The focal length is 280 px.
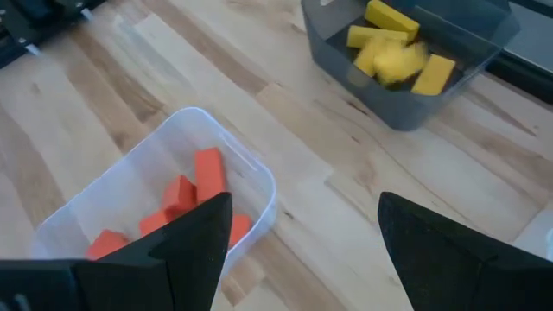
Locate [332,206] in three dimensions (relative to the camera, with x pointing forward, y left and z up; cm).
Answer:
(30.3, -5.6, -5.2)

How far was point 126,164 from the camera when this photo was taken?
0.898ft

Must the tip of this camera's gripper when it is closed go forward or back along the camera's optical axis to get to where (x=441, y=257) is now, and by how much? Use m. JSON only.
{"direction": "back", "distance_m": 0.039}

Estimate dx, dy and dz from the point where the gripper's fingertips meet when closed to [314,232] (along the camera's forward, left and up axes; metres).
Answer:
(0.185, -0.026, -0.060)

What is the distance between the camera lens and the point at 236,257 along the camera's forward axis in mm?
284

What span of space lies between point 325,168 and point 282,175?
0.05 meters

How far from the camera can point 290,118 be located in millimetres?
356

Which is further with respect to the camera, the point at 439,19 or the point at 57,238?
the point at 439,19

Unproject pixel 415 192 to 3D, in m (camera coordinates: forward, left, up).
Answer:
(0.297, -0.144, -0.036)

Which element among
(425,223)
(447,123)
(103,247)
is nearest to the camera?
(425,223)

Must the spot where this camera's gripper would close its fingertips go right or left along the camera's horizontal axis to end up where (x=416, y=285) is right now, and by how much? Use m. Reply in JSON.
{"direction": "right", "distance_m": 0.029}

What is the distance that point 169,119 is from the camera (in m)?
0.28

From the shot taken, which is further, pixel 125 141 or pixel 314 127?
pixel 125 141

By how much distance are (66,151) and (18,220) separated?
0.10m

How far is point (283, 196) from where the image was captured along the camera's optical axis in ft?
1.03

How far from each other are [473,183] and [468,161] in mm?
26

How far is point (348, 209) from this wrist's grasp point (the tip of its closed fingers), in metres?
0.20

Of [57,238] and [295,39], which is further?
[295,39]

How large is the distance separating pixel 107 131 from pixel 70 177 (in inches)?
2.95

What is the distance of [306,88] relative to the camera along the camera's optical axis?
371 mm

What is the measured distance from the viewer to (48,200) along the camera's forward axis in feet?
1.16

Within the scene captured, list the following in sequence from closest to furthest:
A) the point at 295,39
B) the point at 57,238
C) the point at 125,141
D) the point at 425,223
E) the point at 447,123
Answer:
1. the point at 425,223
2. the point at 57,238
3. the point at 447,123
4. the point at 125,141
5. the point at 295,39

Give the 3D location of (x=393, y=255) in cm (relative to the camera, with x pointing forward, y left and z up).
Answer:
(9.4, -3.8, -3.3)

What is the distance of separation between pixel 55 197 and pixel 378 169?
0.40m

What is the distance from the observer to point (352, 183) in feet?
1.02

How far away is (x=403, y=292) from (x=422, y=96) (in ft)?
0.60

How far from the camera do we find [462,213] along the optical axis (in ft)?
0.93
